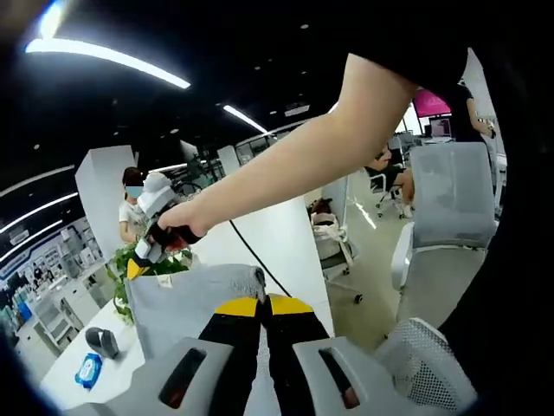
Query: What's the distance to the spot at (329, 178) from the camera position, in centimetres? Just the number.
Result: 20.9
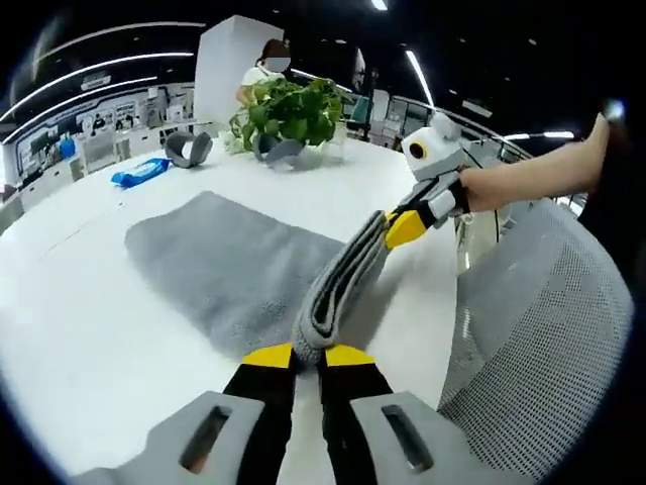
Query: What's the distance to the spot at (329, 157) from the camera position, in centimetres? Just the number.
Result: 75.3
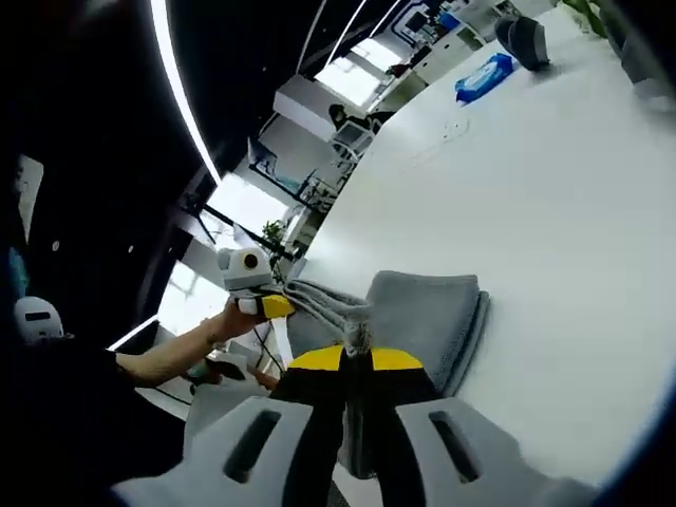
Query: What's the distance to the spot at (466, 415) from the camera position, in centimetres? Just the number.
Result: 4.4
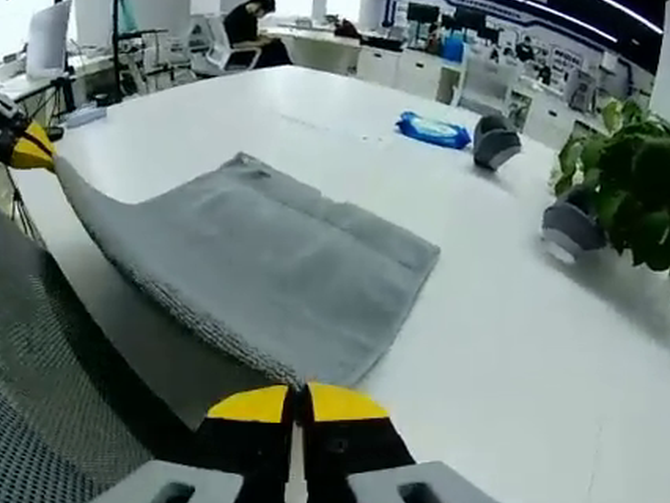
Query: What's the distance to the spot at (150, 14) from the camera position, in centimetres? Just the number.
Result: 318.7
